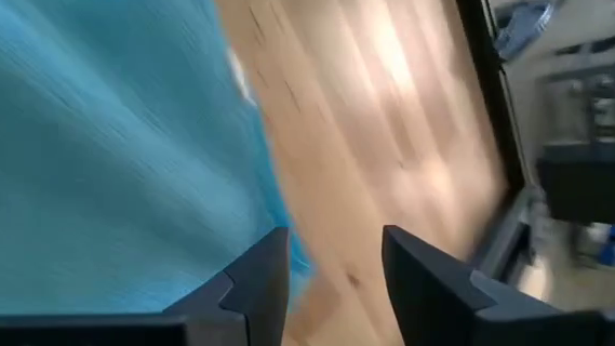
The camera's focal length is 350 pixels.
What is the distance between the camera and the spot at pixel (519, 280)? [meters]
about 0.329 m
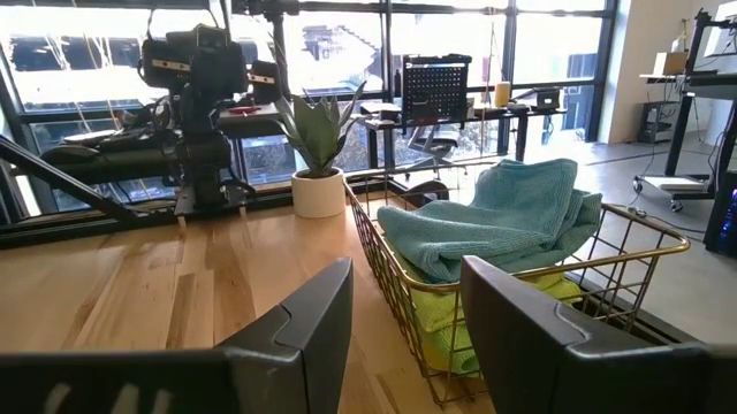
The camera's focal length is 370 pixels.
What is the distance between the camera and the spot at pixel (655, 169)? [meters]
about 4.015 m
